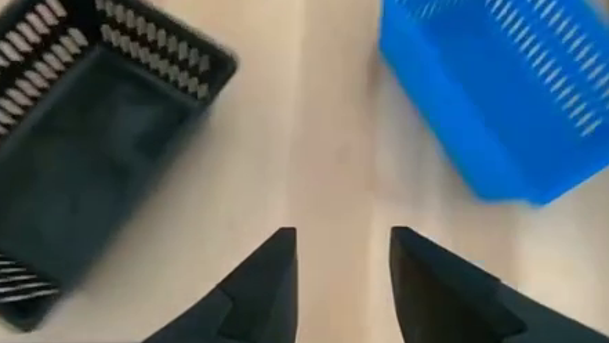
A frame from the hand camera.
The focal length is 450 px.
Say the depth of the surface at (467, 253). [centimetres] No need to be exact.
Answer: Its depth is about 26 cm.
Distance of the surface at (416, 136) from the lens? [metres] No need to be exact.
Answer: 0.28 m, roughly.
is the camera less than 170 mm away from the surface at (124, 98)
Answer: no
